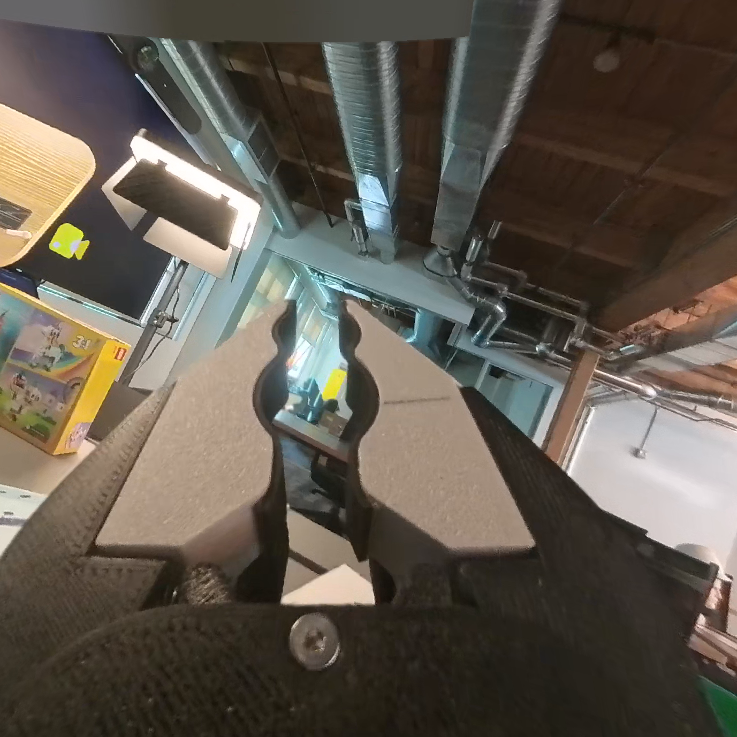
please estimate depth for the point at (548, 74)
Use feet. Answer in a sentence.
It's about 9.3 ft away.
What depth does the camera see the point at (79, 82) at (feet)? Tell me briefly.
Roughly 4.8 ft from the viewpoint.
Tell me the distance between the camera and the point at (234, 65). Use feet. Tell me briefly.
Looks like 10.9 ft.
